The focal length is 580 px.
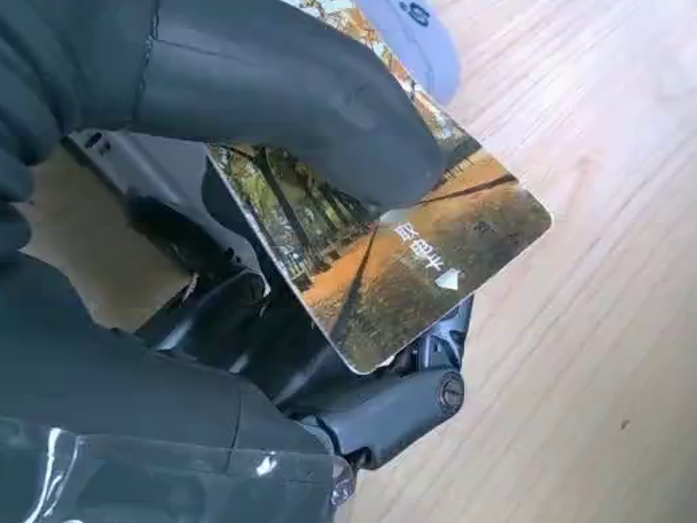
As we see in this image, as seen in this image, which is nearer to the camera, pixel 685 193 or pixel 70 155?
pixel 70 155

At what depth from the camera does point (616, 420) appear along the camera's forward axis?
10.64 inches

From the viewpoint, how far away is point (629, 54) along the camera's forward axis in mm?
291

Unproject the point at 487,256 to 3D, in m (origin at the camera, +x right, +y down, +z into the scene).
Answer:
(0.031, -0.001, 0.127)

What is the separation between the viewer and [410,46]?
8.46 inches

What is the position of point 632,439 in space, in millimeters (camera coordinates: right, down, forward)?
(143, 90, 275)

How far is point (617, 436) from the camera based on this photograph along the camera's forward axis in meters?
0.270

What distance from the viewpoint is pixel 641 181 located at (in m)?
0.289

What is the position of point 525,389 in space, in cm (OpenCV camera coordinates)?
(7.7, 5.6, 24.4)

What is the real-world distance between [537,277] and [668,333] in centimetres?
10.3

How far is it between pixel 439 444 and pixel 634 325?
0.429 ft

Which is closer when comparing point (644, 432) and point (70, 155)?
point (70, 155)

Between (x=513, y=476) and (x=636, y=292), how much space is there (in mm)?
117

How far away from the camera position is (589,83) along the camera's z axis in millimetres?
275

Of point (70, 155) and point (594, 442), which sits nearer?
point (70, 155)

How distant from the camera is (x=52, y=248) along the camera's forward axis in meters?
0.176

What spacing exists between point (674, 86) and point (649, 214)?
8.1 centimetres

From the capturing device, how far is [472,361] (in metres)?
0.232

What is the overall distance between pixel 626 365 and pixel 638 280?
0.148 ft

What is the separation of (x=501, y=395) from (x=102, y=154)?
17.2cm

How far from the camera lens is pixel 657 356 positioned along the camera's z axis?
0.287 meters
